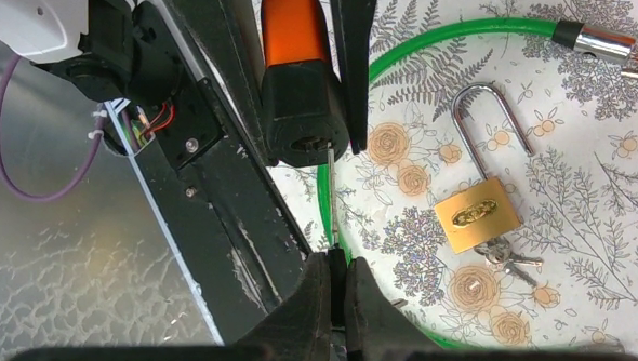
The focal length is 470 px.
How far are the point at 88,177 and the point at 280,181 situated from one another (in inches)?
10.10

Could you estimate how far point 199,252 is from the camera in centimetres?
48.6

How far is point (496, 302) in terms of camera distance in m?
0.368

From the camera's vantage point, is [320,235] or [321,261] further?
[320,235]

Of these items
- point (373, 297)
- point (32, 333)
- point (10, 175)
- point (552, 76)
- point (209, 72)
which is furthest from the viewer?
point (10, 175)

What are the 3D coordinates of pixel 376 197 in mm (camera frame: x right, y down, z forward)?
(53, 16, 421)

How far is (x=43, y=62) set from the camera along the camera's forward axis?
399 millimetres

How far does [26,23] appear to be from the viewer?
35.5 cm

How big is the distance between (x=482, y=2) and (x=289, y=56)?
0.340 m

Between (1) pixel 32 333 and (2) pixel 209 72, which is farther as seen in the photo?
(1) pixel 32 333

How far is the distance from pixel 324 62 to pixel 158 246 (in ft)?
1.421

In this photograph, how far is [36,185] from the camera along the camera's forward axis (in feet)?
1.966

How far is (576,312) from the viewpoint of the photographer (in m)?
0.344

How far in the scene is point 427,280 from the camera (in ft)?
1.288

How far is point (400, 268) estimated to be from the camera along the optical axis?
40.4 cm

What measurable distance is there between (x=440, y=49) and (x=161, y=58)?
0.283 metres

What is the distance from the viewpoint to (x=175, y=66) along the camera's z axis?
1.687 ft

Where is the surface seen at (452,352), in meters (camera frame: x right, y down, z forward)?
(0.010, 0.013, 0.033)

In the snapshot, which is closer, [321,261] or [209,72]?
[321,261]

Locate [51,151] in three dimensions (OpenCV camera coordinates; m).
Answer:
(-0.330, -0.034, 0.595)

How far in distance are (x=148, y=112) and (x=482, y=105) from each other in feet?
1.156

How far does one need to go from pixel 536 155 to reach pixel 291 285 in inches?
9.73

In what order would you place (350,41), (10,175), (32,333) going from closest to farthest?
(350,41)
(32,333)
(10,175)
